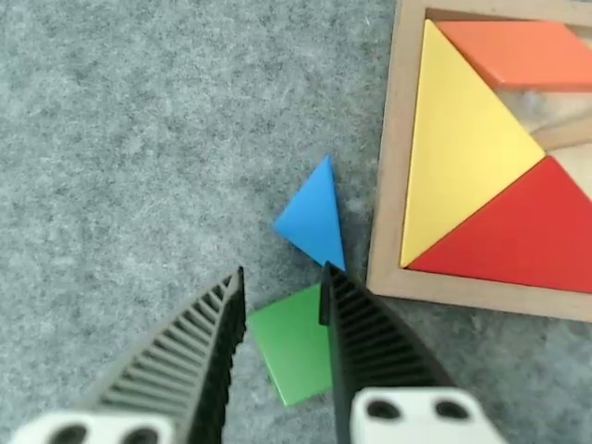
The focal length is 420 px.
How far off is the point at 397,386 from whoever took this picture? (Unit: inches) Looks like 3.3 in.
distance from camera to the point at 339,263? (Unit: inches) I'd estimate 6.1 in.
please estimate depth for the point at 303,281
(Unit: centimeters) About 16.2 cm from the camera.
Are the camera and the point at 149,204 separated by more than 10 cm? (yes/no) Yes
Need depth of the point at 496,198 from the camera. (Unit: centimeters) Its depth is about 15.3 cm.
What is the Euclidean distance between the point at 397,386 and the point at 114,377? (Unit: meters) Estimated: 0.057 m.
